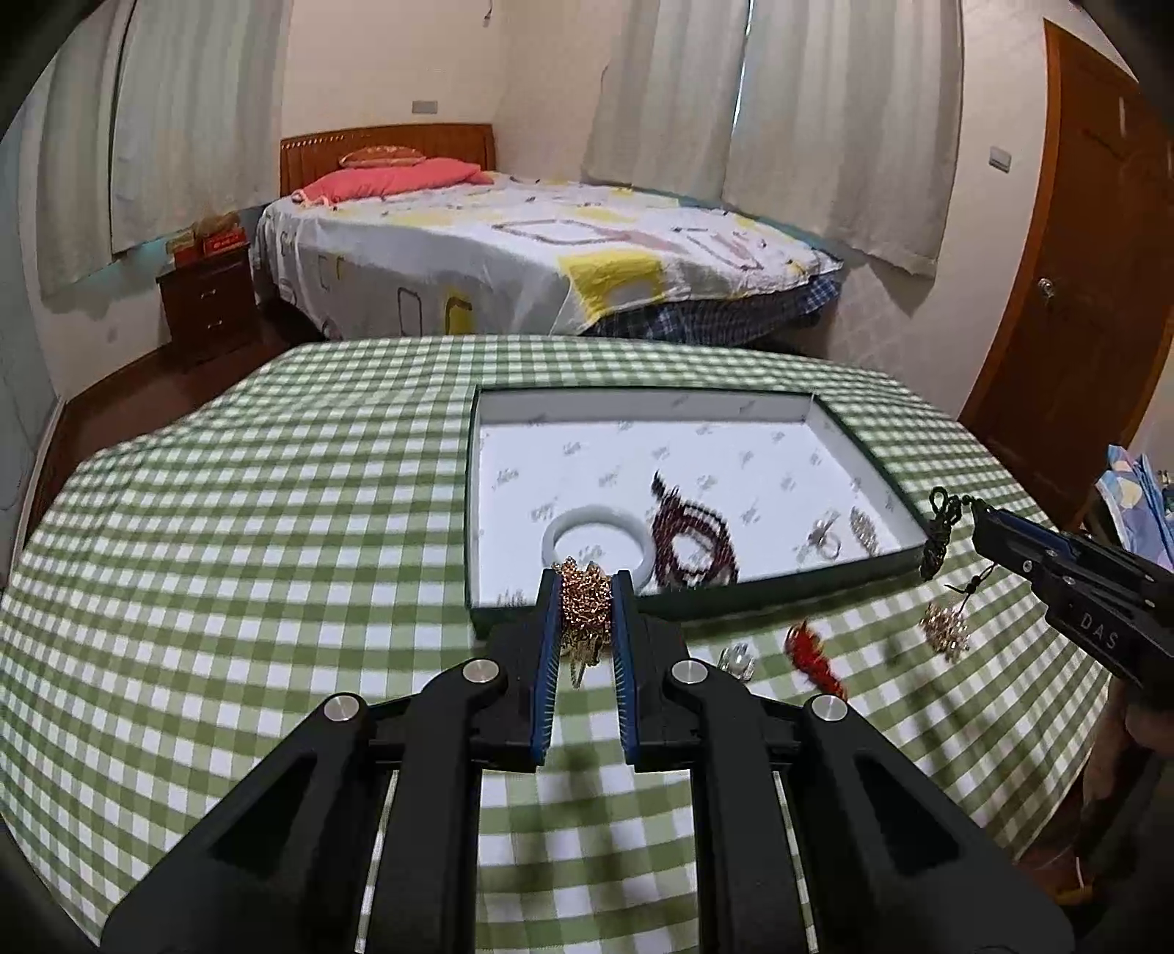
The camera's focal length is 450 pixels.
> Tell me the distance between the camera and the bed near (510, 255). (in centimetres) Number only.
60.2
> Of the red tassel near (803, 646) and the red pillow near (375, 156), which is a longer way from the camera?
red pillow
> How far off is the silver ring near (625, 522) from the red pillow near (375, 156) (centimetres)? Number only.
225.7
